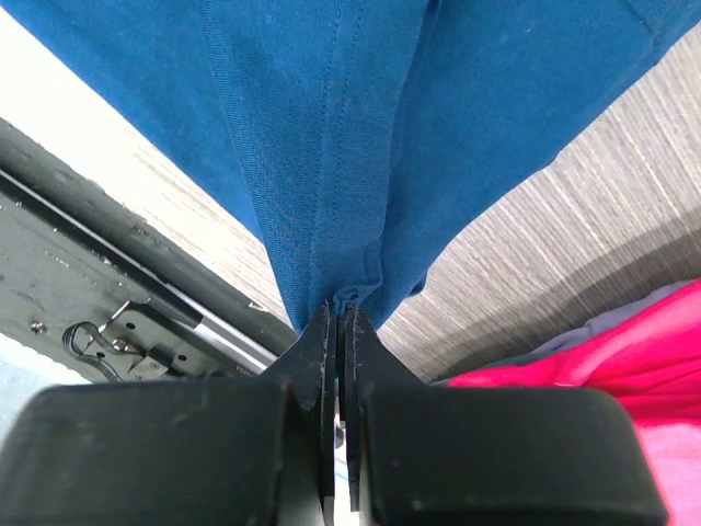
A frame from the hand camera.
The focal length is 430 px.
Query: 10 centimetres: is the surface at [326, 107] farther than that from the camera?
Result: Yep.
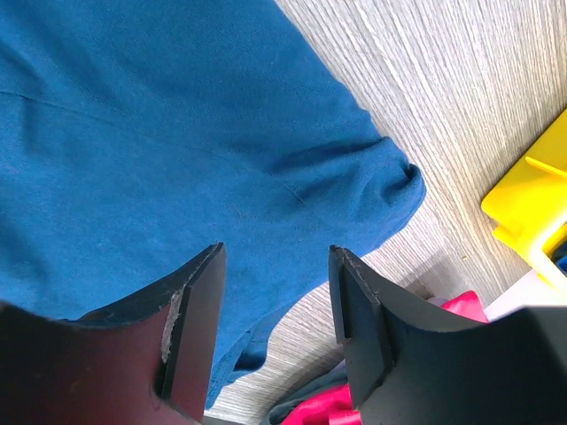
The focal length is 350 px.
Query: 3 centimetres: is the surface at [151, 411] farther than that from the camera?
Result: Yep.
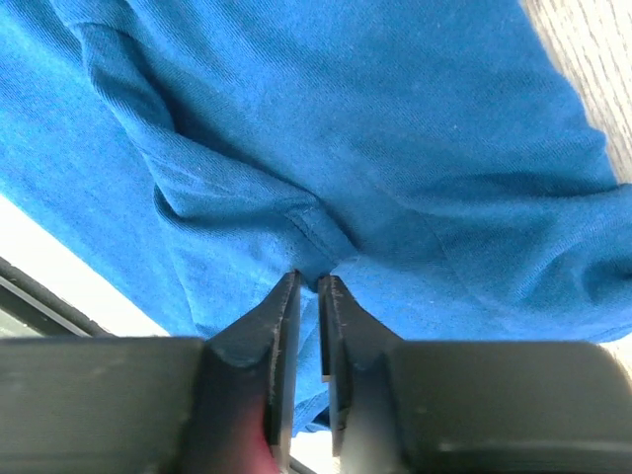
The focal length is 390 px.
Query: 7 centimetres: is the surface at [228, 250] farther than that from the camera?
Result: Yep.
